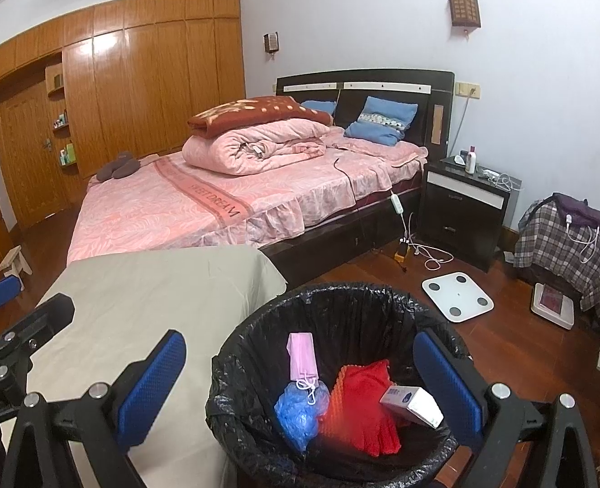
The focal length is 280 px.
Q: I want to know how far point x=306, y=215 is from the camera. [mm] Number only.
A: 1157
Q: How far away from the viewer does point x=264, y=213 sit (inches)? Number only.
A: 40.6
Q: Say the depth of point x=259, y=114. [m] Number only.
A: 1.221
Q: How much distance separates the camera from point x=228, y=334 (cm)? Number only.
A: 40.4
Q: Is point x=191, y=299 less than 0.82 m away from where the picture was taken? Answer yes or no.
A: Yes
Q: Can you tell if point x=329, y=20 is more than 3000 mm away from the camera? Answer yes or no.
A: No
